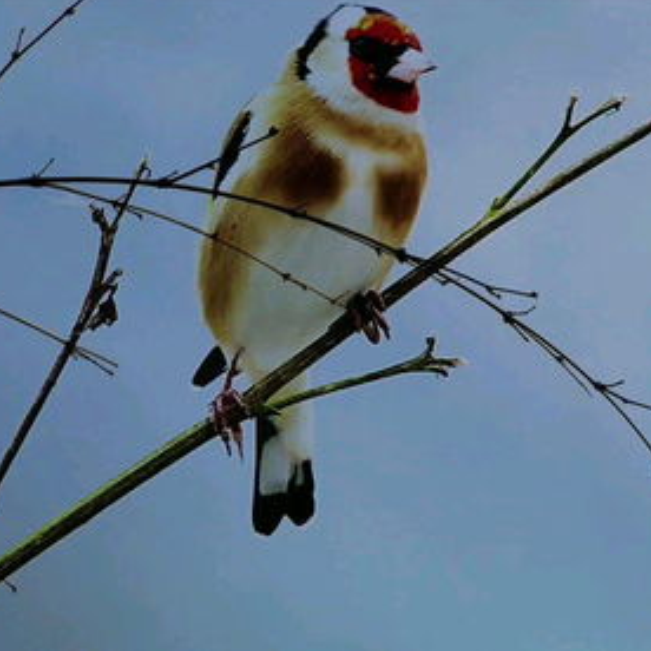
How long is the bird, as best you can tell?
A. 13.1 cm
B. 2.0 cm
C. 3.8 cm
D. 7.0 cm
A.
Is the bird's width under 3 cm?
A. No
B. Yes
A.
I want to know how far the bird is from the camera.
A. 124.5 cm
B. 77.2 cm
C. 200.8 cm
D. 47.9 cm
D.
